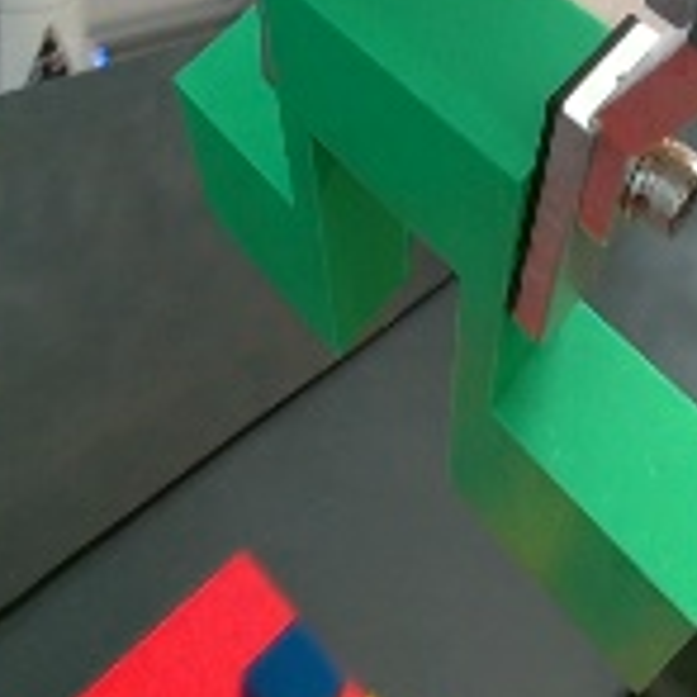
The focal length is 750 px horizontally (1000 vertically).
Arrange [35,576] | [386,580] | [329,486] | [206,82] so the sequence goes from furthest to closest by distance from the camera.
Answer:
[329,486]
[386,580]
[35,576]
[206,82]

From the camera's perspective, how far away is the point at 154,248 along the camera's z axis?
0.491 meters

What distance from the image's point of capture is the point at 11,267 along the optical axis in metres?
0.430

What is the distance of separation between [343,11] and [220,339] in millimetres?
401

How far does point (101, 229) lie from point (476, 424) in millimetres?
359

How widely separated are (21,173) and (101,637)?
0.206 metres

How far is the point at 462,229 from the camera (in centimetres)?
12.9

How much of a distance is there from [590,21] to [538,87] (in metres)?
0.015

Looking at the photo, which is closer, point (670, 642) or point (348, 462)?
point (670, 642)

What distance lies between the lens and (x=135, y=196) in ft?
1.588

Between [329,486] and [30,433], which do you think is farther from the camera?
[329,486]

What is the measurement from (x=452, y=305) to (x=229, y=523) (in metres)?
0.276

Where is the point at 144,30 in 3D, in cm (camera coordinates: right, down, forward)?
(-25.7, -30.2, 93.2)

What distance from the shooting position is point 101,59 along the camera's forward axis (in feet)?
2.003

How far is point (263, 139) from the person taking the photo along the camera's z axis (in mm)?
194

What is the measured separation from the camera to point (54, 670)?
0.404m

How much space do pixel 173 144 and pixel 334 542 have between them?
22.8 cm

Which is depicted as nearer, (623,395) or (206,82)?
(623,395)

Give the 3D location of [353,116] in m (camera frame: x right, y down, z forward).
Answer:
(0.001, -0.033, 0.138)

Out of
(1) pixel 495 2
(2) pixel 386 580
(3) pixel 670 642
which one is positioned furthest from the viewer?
(2) pixel 386 580

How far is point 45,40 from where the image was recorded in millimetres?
562

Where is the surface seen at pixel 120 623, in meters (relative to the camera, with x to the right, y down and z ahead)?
(-0.128, 0.116, 0.427)

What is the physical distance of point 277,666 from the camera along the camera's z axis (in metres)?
0.301
